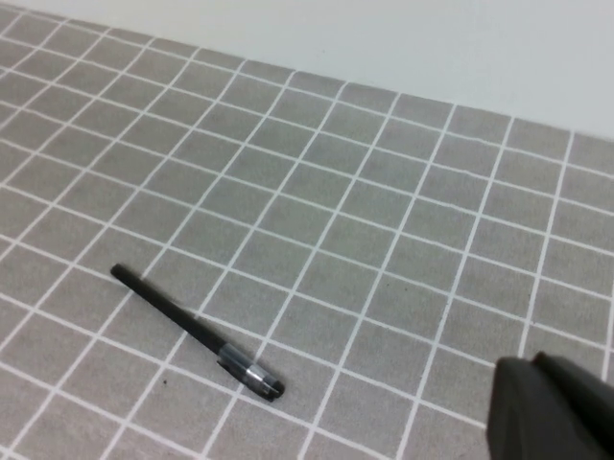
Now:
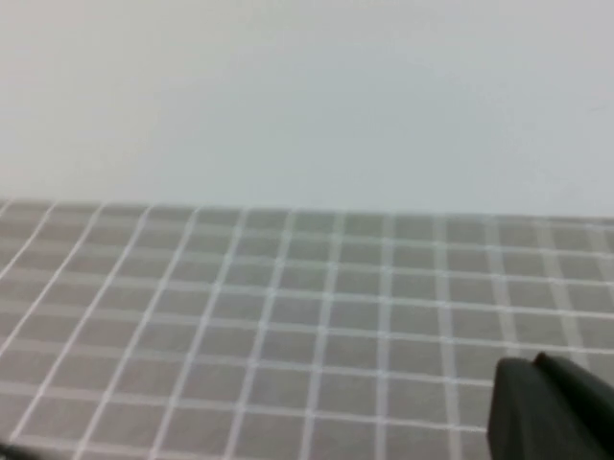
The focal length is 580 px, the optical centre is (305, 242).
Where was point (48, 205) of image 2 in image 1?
[259, 65]
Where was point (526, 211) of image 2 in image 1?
out of view
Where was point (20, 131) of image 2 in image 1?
out of view
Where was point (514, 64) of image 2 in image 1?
out of view
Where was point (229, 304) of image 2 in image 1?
[446, 227]
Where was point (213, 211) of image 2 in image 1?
[436, 107]
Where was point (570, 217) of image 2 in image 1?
out of view
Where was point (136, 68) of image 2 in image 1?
out of view
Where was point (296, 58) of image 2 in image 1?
out of view
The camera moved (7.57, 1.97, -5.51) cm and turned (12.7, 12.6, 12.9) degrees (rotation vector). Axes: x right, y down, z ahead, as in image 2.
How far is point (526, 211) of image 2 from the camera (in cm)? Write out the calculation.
Same point in image 1: out of view, so can't triangulate
Depth ≈ 56.8 cm
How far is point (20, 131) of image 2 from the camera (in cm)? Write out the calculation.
Same point in image 1: out of view, so can't triangulate
Depth ≈ 56.6 cm
